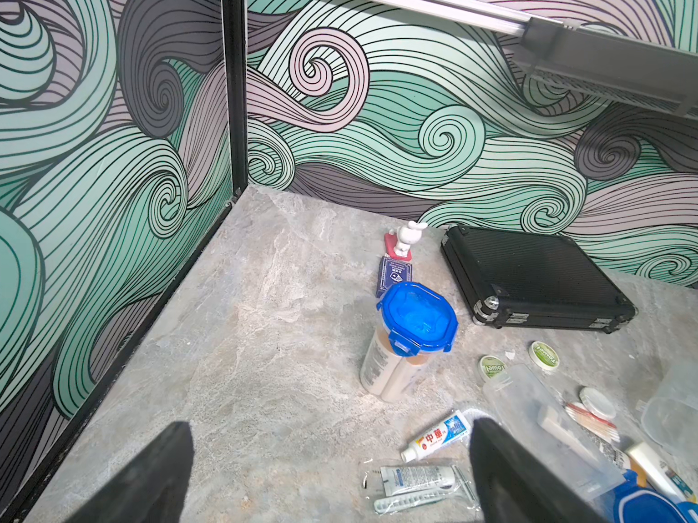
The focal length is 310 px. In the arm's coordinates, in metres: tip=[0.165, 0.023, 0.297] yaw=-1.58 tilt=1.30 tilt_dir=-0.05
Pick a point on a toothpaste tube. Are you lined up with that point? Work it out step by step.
Toothpaste tube: pixel (435, 435)
Going straight down, the gripper lands: below the picture
Gap right in the picture ≈ 0.182 m
Gap up in the picture ≈ 0.104 m
Picture right, in the arm's axes = (cos(yaw), sin(yaw)) = (cos(-1.58), sin(-1.58)) = (-0.009, -1.000)
Picture up, in the arm's axes = (-sin(yaw), cos(yaw)) = (1.000, -0.009)
Move = gap right · picture right + gap up · picture up = 0.182 · (-0.009, -1.000) + 0.104 · (1.000, -0.009) = (0.102, -0.183) m
Goal = tip + move = (0.165, 0.023) + (0.102, -0.183) = (0.267, -0.160) m
Distance to move = √(0.102² + (-0.183)²) = 0.210 m
Lined up (within 0.02 m)? 0.210 ≥ 0.02, so no
